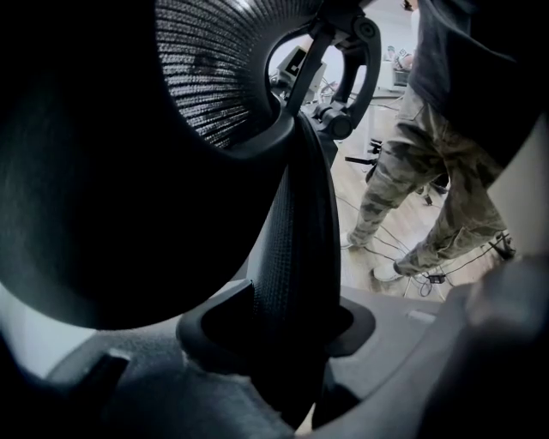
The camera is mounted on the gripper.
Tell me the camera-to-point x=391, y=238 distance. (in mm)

778

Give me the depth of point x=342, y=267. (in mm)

809

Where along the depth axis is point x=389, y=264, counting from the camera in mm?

651

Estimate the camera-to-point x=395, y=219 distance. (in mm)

835

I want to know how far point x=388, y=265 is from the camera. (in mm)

657

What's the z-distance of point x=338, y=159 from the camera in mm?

1423

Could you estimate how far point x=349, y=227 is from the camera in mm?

951

